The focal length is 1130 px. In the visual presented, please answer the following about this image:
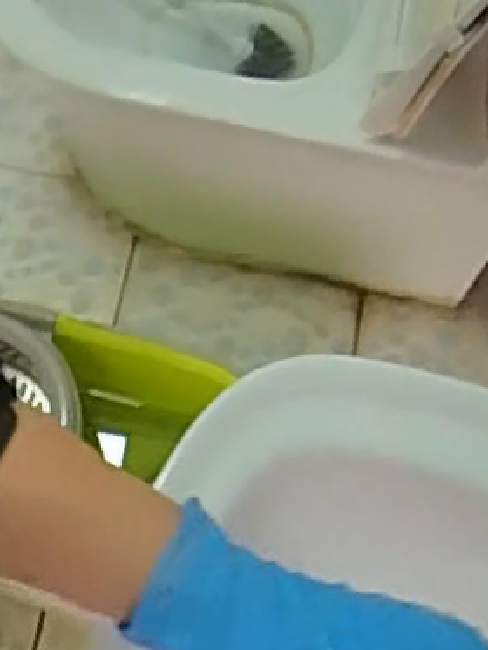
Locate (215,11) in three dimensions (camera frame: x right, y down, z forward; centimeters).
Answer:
(-3.3, -35.6, 125.8)

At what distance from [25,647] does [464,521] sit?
78.0 centimetres

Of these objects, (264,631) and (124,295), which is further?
(124,295)

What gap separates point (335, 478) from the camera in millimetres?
591

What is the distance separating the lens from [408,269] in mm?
1329

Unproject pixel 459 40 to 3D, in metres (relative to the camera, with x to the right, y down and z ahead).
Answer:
(0.167, -0.221, 0.858)

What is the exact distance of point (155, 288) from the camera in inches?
53.63

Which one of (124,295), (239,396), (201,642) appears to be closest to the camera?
(201,642)

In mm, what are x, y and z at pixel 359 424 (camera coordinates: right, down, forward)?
(61, 51, 595)

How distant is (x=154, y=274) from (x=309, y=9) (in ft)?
1.200

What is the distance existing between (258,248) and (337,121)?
39.3 cm

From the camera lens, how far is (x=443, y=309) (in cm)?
136.7

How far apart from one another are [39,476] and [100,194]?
110.4 cm

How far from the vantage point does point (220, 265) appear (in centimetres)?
137.3

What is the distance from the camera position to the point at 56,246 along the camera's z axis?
4.596 feet

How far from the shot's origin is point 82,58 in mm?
1070

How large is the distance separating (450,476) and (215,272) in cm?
80.1

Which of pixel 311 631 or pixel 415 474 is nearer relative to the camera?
pixel 311 631

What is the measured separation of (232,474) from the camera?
585 millimetres

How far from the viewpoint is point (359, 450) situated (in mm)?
592

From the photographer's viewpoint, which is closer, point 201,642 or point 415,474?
point 201,642

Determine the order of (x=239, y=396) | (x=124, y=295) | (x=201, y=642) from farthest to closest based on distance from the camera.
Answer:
(x=124, y=295) → (x=239, y=396) → (x=201, y=642)

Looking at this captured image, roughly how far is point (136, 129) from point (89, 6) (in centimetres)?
20.9
